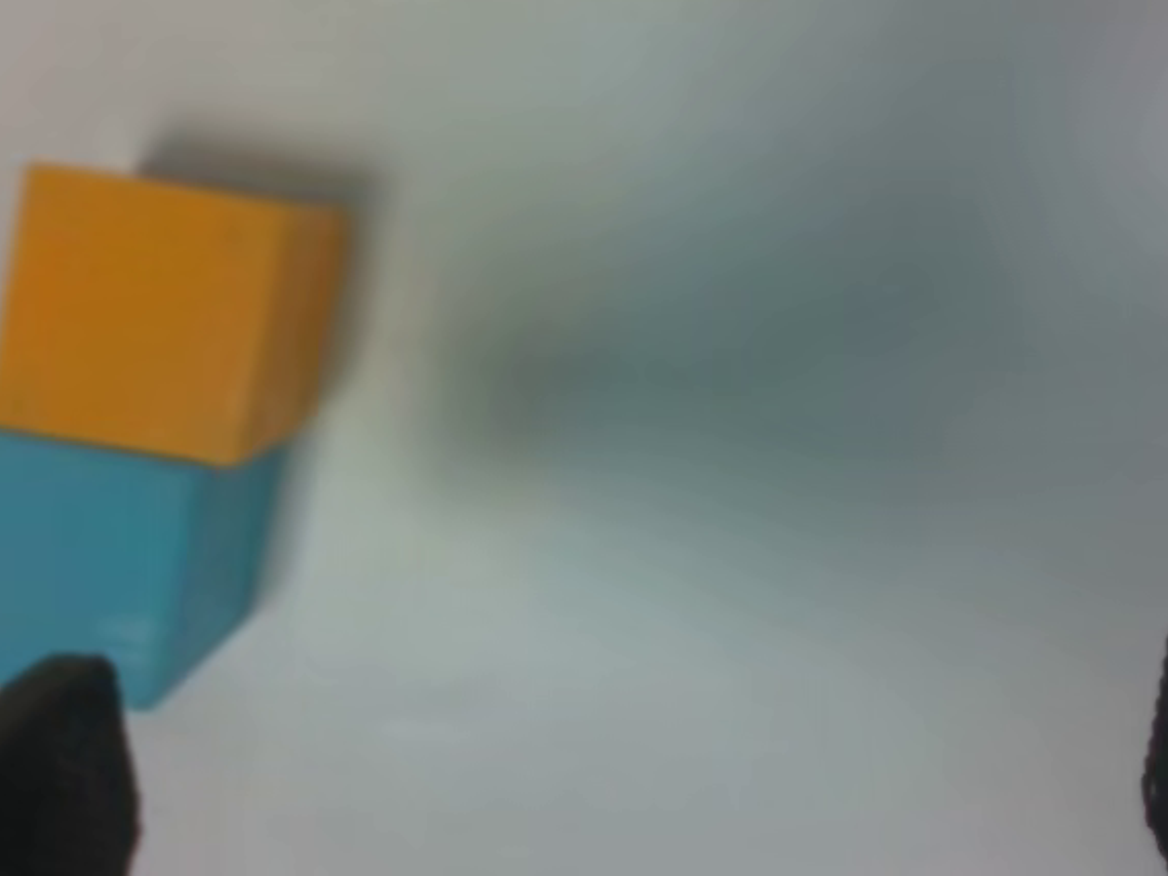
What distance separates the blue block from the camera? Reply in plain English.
18.9cm.

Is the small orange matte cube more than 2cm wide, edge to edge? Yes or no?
Yes

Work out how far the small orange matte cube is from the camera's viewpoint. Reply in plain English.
Approximately 18.9cm.

